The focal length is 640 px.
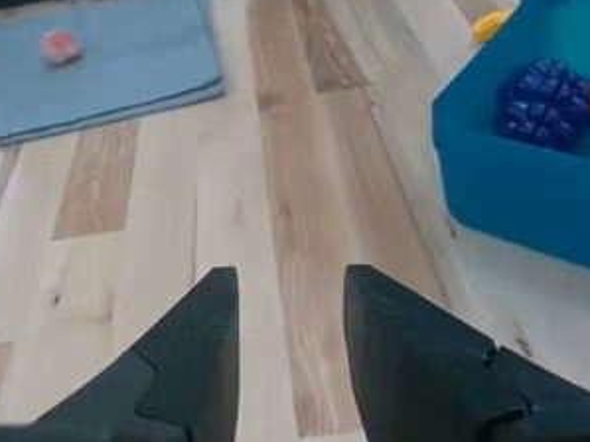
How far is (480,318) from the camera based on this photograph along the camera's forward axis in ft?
1.006

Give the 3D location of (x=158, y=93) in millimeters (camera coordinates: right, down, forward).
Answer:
(-106, -99, 483)

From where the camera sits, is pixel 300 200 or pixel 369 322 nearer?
pixel 369 322

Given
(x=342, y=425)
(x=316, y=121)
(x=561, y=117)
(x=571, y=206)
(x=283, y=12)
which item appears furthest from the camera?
(x=283, y=12)

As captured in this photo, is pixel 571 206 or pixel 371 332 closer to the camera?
pixel 371 332

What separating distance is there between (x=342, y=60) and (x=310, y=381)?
0.284 meters

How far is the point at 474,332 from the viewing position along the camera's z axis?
8.2 centimetres

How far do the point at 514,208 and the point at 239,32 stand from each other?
319 millimetres

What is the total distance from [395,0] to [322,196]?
26.6 cm

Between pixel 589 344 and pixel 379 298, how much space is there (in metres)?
0.234

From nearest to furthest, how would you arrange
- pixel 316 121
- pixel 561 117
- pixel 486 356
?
pixel 486 356, pixel 561 117, pixel 316 121

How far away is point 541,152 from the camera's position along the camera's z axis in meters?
0.285

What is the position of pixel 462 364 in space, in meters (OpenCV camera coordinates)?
(0.018, 0.015, 0.072)

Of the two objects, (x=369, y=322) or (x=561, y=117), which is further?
(x=561, y=117)

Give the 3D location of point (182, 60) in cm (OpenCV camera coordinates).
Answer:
(-9.3, -13.3, 51.5)

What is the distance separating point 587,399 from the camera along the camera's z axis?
66mm

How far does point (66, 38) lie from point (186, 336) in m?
0.524

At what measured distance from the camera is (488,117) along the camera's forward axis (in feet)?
1.218

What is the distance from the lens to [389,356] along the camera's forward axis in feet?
0.279

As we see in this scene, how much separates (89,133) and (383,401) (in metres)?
0.413

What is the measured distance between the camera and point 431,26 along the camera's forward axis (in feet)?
1.700

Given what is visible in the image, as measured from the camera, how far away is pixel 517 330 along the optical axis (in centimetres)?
30.0

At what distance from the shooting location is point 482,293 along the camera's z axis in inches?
12.52
